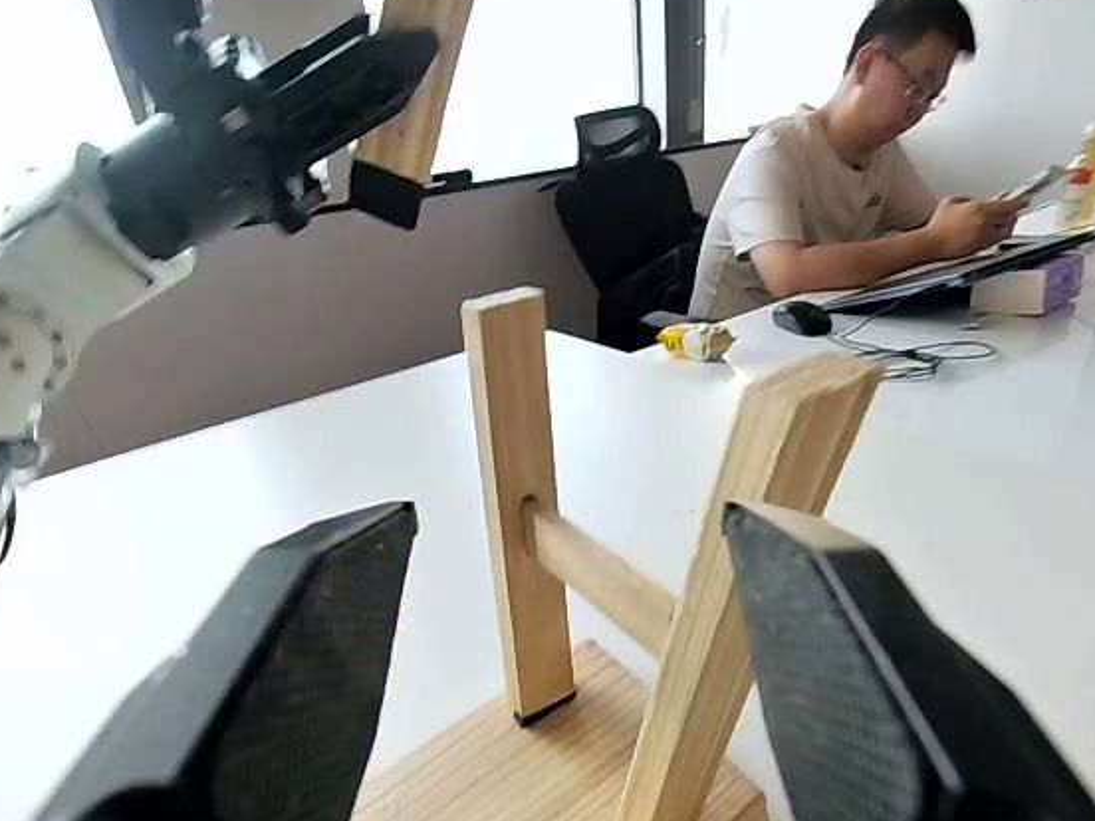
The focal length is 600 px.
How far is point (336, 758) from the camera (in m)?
0.075
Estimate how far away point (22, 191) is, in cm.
25.8
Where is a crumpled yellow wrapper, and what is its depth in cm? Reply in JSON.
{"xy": [699, 342], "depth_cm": 82.3}
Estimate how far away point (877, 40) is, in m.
1.030
